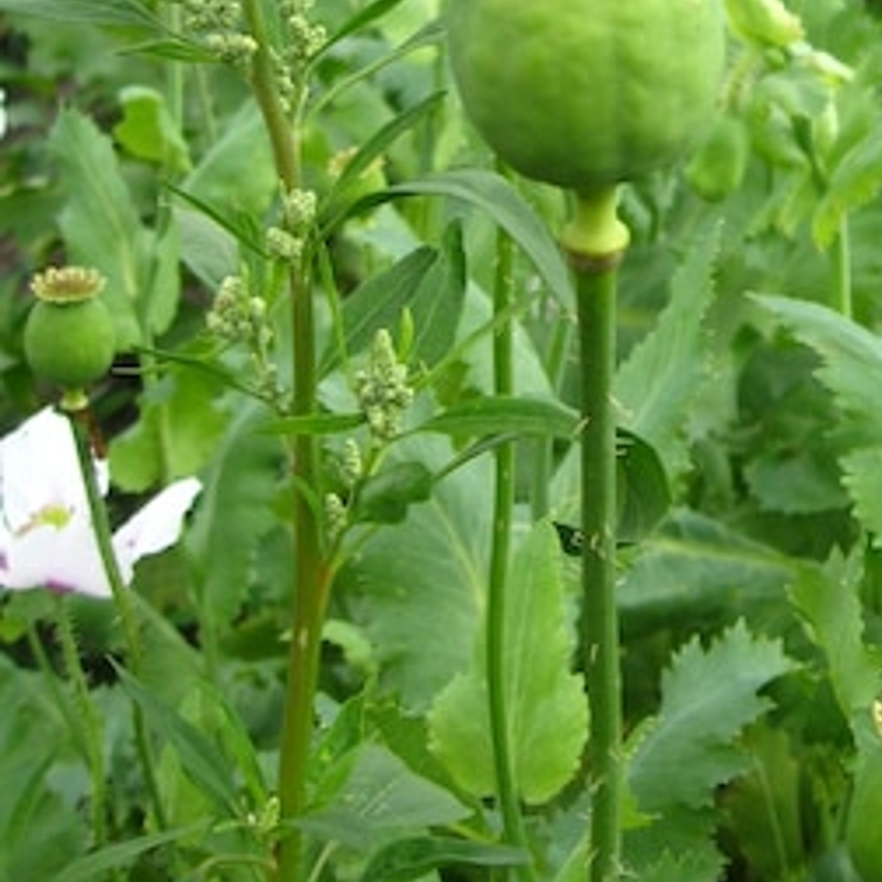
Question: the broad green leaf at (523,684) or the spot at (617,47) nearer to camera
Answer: The closer one is the spot at (617,47).

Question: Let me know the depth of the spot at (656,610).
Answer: Roughly 101 centimetres from the viewpoint.

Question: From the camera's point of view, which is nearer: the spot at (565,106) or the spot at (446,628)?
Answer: The spot at (565,106) is closest.

